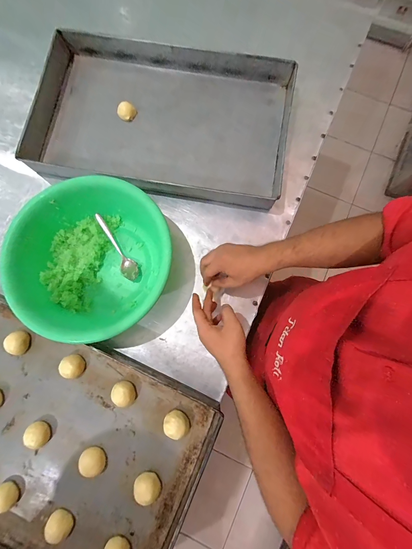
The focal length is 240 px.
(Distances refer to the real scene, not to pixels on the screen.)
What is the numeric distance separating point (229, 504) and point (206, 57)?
1.84m

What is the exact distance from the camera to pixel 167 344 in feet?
1.73

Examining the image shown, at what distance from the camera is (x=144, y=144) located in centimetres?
59.8

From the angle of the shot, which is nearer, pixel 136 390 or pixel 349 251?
pixel 349 251

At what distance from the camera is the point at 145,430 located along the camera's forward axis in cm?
49.6

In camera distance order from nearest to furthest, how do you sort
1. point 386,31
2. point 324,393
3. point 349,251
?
1. point 324,393
2. point 349,251
3. point 386,31

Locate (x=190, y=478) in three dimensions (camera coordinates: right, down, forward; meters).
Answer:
(-0.030, 0.396, 0.469)

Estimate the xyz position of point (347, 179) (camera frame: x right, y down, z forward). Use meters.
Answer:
(0.875, -0.591, 1.497)

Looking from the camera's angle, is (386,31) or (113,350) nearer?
(113,350)

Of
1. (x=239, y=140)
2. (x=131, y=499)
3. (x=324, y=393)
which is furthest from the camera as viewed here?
(x=239, y=140)

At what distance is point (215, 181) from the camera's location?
59.7 cm

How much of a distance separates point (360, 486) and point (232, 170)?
0.59m

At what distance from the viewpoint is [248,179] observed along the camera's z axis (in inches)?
23.54

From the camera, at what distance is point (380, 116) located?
1.57m

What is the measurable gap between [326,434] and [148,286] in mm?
415

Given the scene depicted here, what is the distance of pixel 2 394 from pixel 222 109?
0.83 meters

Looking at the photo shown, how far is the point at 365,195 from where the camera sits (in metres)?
1.48

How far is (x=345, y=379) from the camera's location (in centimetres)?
23.6

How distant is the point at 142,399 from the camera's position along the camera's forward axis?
0.50 metres

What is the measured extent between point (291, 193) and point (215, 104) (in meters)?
0.30

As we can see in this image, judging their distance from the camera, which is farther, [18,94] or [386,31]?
[386,31]

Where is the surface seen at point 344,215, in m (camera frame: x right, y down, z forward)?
(0.848, -0.362, 1.476)

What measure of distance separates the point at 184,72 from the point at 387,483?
0.83 m
